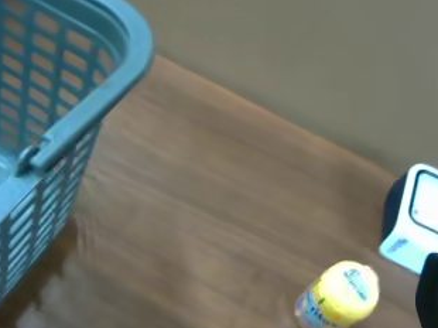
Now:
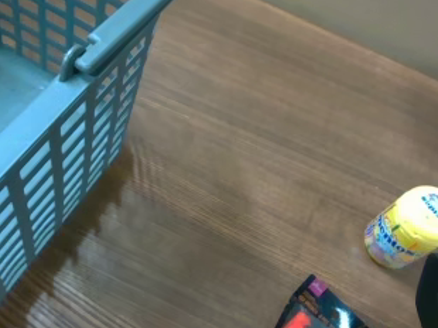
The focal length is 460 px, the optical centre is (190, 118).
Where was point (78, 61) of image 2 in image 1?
[32, 160]
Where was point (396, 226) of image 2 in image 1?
[321, 300]
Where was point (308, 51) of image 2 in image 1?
[248, 129]
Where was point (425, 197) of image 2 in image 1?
[347, 272]
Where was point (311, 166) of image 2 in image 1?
[247, 239]
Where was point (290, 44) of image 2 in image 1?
[231, 121]
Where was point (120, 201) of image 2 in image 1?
[63, 273]
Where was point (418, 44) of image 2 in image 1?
[346, 126]
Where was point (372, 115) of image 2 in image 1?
[304, 190]
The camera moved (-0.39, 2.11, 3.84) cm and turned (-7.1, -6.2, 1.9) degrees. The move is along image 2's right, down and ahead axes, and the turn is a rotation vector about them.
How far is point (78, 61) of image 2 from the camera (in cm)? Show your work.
In image 1: (32, 160)
Lens distortion: small
Without the rotation = (32, 160) rotated by (7.1, 6.2, -1.9) degrees = (87, 107)
Parallax in y = 107 - 61 = 46 px
Pixels from centre = 107 - 118 = -11 px
Depth = (focal length * move down - pixels from centre * move ahead) / parallax = (460 * 2.11 - (-11) * 3.84) / 46 = (970.6 - (-42.24)) / 46 = 1012.84 / 46 = 22.0 cm
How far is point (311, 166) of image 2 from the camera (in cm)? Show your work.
In image 1: (247, 239)
Lens distortion: small
Without the rotation = (247, 239) rotated by (7.1, 6.2, -1.9) degrees = (300, 179)
Parallax in y = 179 - 166 = 13 px
Pixels from centre = 179 - 118 = 61 px
Depth = (focal length * move down - pixels from centre * move ahead) / parallax = (460 * 2.11 - 61 * 3.84) / 13 = (970.6 - 234.24) / 13 = 736.36 / 13 = 56.6 cm
